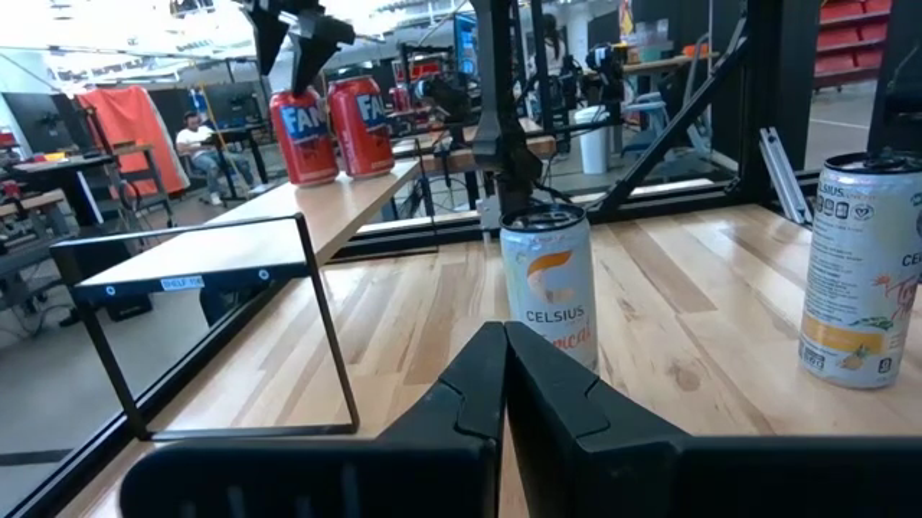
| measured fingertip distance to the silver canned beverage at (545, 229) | 0.177 metres. |
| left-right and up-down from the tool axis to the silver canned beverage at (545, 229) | Right 0.038 metres, down 0.021 metres. |
